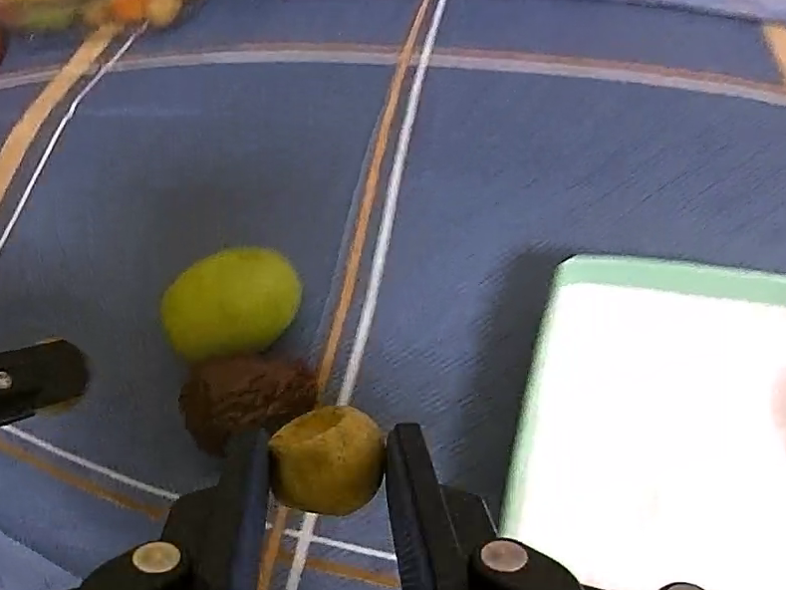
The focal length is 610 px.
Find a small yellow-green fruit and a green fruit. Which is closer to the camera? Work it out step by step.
Small yellow-green fruit: at (329, 460), depth ≈ 11.7 cm
Green fruit: at (231, 301), depth ≈ 20.2 cm
Comparison: 11.7 < 20.2
Closer: small yellow-green fruit
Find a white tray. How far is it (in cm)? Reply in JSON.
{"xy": [722, 329], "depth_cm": 17.9}
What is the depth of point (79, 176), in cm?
30.2
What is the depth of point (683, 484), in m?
0.16
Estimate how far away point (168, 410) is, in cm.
21.9
